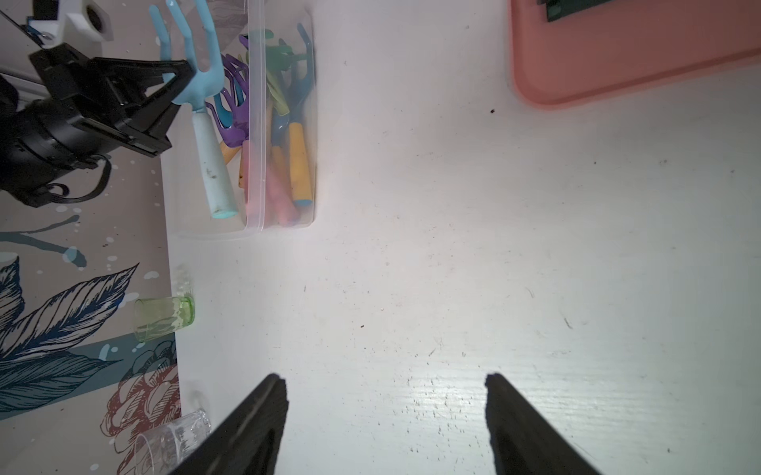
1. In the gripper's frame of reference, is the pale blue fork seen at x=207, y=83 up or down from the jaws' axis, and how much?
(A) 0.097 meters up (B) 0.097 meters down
(A)
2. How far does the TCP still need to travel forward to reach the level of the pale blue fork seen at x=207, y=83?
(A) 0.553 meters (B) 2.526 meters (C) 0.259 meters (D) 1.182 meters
(C)
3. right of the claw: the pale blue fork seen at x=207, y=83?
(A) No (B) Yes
(A)
